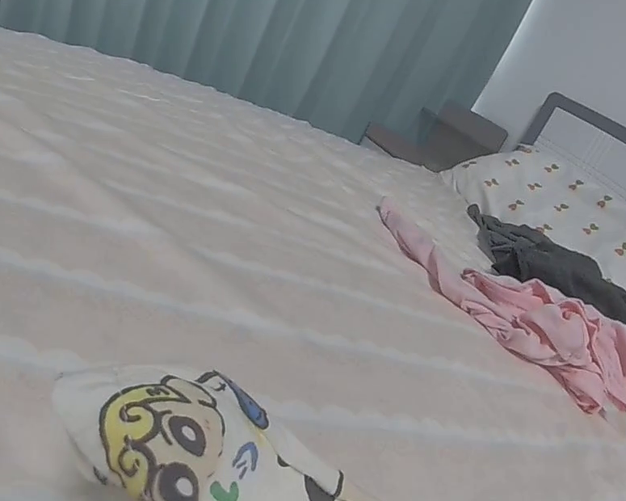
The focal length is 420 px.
| the spot at pixel (x=115, y=295)/the spot at pixel (x=1, y=429) closer to camera | The spot at pixel (x=1, y=429) |
| the spot at pixel (x=458, y=19) camera depth | 59.0 inches |
| closer to camera (the spot at pixel (x=163, y=84) vs the spot at pixel (x=217, y=356)) | The spot at pixel (x=217, y=356) |
| camera-to-spot at pixel (x=11, y=216) distance | 10.0 inches |
| distance the spot at pixel (x=163, y=84) to the spot at pixel (x=11, y=216) | 25.8 inches |
